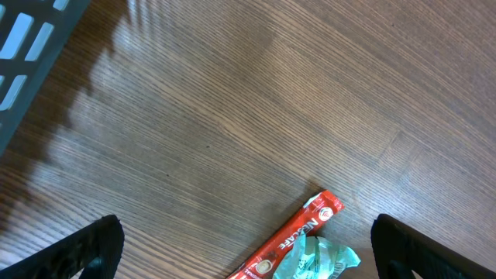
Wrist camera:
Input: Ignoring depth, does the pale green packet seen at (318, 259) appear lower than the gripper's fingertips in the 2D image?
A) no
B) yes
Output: B
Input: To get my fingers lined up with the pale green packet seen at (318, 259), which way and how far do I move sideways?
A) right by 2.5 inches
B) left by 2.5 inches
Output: A
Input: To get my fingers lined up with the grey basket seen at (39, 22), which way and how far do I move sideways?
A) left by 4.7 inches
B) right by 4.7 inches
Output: A
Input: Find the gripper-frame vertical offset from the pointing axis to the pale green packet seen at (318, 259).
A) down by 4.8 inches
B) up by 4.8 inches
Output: A
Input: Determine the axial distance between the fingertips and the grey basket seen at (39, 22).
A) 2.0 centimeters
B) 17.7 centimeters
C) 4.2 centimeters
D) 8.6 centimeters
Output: D
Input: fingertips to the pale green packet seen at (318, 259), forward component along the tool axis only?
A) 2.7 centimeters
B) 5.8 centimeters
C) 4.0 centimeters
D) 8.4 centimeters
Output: D
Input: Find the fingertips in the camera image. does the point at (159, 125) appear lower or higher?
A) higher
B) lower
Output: A
